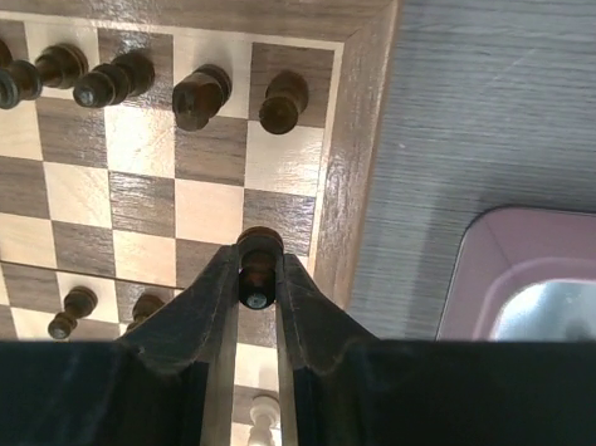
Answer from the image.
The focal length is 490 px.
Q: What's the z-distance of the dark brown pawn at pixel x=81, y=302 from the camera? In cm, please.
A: 24.2 centimeters
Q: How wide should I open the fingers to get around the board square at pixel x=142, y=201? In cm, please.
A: 2.9 centimeters
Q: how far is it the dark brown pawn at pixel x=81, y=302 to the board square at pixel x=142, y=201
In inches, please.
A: 2.6 inches
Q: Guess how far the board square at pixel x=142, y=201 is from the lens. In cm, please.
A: 22.0 centimeters
